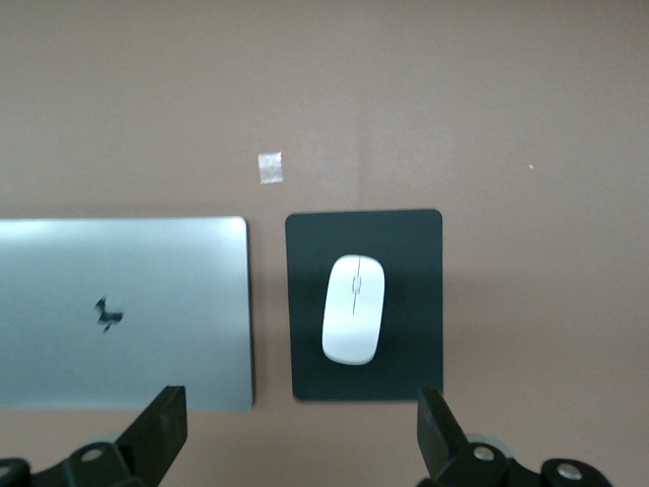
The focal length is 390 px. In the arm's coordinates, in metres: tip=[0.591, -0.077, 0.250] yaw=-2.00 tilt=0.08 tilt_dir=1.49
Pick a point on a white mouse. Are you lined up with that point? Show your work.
White mouse: at (357, 278)
Where the gripper would land: (335, 281)
Error right in the picture ≈ 0.023 m
Error up in the picture ≈ 0.004 m
Picture right, in the arm's axes = (cos(yaw), sin(yaw)) = (cos(-2.00), sin(-2.00)) = (-0.416, -0.909)
Picture up, in the arm's axes = (-sin(yaw), cos(yaw)) = (0.909, -0.416)
Move = error right × picture right + error up × picture up = 0.023 × (-0.416, -0.909) + 0.004 × (0.909, -0.416) = (-0.006, -0.023) m
Goal = tip + move = (0.591, -0.077) + (-0.006, -0.023) = (0.585, -0.100) m
Distance to move = √((-0.006)² + (-0.023)²) = 0.024 m
Lined up (within 0.02 m)? 0.024 ≥ 0.02, so no
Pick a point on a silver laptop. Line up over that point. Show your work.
Silver laptop: at (123, 308)
Where the gripper would land: (335, 281)
Error right in the picture ≈ -0.231 m
Error up in the picture ≈ -0.029 m
Picture right, in the arm's axes = (cos(yaw), sin(yaw)) = (cos(-2.00), sin(-2.00)) = (-0.416, -0.909)
Picture up, in the arm's axes = (-sin(yaw), cos(yaw)) = (0.909, -0.416)
Move = error right × picture right + error up × picture up = -0.231 × (-0.416, -0.909) + (-0.029) × (0.909, -0.416) = (0.070, 0.222) m
Goal = tip + move = (0.591, -0.077) + (0.070, 0.222) = (0.661, 0.145) m
Distance to move = √(0.070² + 0.222²) = 0.233 m
Lined up already (within 0.02 m)? 0.233 ≥ 0.02, so no
